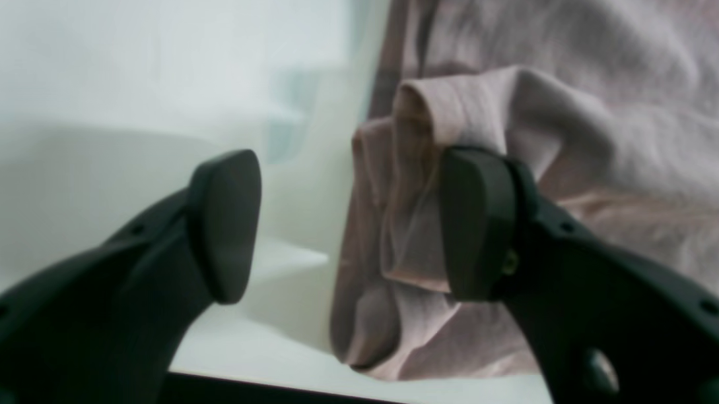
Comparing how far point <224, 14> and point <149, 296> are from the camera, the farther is point <224, 14>.
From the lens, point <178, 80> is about 119 millimetres away.
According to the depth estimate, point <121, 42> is 115 millimetres from the camera.
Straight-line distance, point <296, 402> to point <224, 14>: 151 millimetres.
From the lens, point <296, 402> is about 151 millimetres away.
